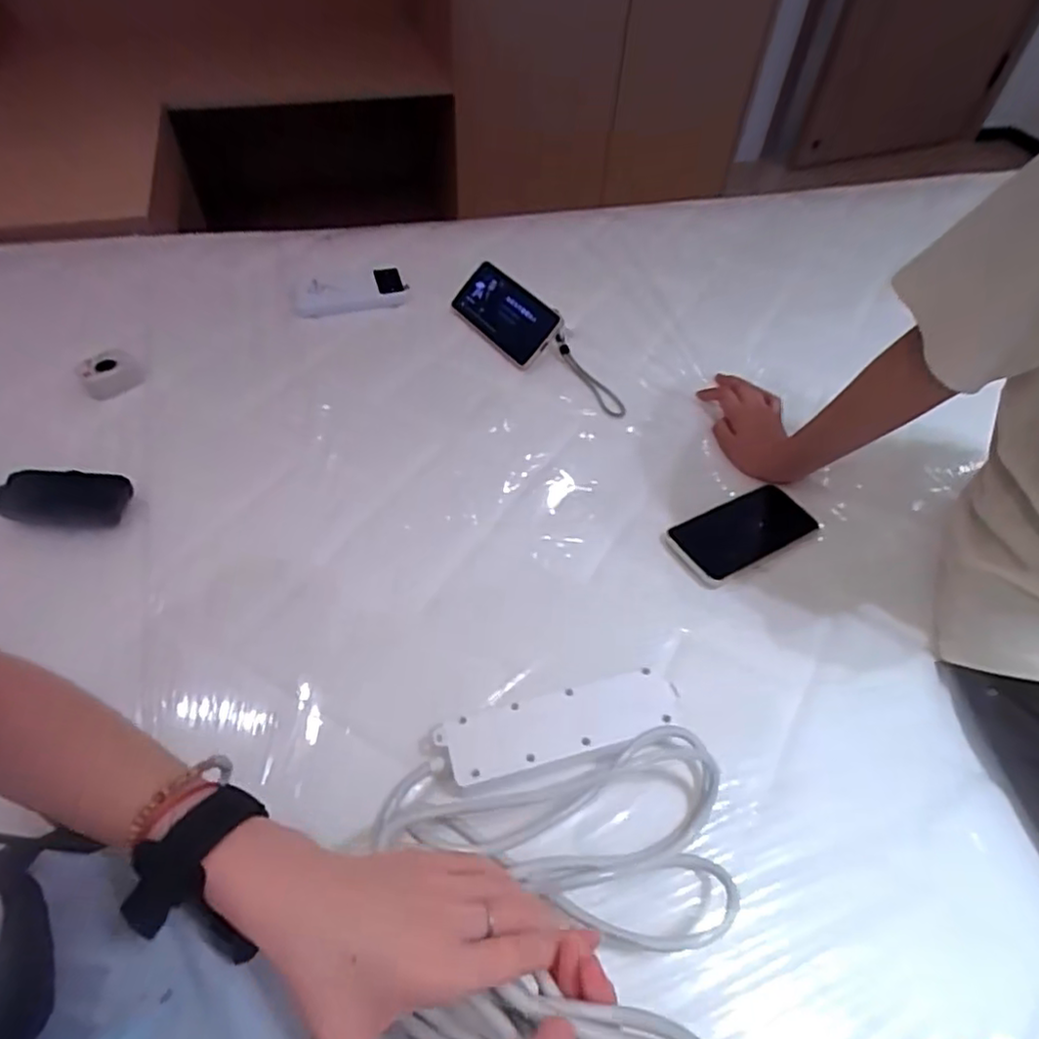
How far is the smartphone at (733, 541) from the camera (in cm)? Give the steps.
Edges: (682, 562), (797, 503)
Actual size parallel to the image plane ≈ 12.9 cm
Apparent size = √((797 - 682)² + (562 - 503)²) = 129 px
Focal length ≈ 640 px
Distance from the camera = focal length × actual size / apparent size = 640 × 12.9 / 129 = 64.0 cm
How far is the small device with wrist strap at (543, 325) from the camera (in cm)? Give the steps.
Edges: (462, 285), (626, 413)
Actual size parallel to the image plane ≈ 26.3 cm
Apparent size = √((626 - 462)² + (413 - 285)²) = 208 px
Distance from the camera = focal length × actual size / apparent size = 640 × 26.3 / 208 = 80.9 cm
